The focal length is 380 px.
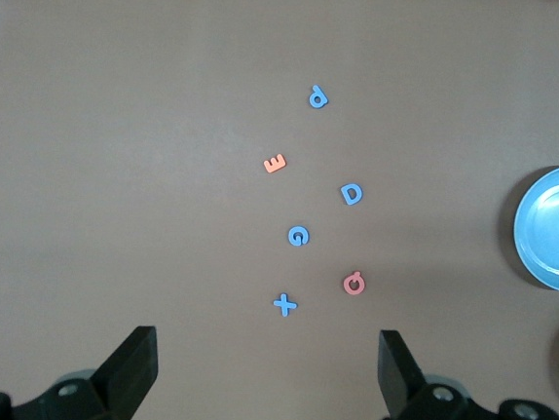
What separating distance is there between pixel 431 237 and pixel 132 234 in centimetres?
49.6

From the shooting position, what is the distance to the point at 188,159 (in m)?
0.631

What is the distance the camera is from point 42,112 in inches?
25.64

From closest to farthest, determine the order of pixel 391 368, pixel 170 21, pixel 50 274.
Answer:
pixel 391 368 < pixel 170 21 < pixel 50 274

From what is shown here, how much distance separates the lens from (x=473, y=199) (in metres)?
0.589

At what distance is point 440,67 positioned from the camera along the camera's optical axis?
583 mm

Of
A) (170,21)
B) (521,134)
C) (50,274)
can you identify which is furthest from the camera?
(50,274)

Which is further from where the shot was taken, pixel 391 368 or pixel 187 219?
pixel 187 219

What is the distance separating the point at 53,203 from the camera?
65.9 centimetres

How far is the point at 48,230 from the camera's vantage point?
66.3 centimetres

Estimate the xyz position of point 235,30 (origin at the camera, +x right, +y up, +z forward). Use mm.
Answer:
(-72, 292, 611)

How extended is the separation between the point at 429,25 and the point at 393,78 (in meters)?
0.099

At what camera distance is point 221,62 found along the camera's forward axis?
2.023 ft

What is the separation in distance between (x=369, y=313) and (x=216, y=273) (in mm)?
262

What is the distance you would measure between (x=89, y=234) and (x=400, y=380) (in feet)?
2.132

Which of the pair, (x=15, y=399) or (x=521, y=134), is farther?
(x=15, y=399)

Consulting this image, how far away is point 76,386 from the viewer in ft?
0.356

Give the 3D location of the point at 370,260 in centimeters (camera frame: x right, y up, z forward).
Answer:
(14.9, -8.2, 61.1)

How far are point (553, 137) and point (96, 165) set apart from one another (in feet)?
2.444

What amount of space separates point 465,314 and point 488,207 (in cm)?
17.7

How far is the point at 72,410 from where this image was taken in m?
0.098

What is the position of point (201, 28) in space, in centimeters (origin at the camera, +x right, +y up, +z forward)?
(-12.8, 29.7, 61.7)

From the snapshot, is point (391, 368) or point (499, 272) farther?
point (499, 272)
